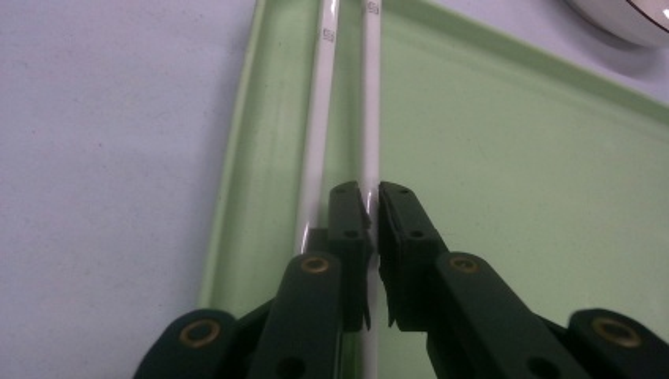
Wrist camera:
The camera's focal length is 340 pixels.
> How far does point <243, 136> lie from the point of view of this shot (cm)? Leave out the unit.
10.8
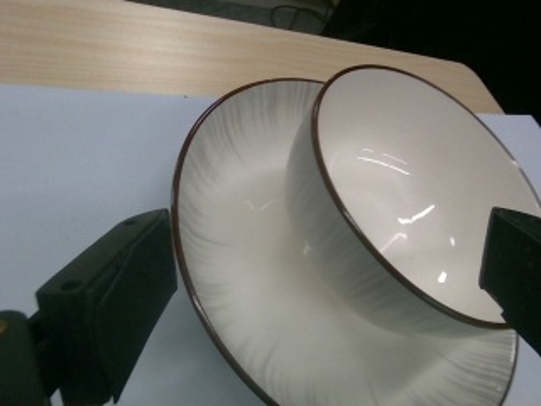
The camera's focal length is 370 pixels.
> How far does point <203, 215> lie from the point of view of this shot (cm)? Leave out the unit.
15.5
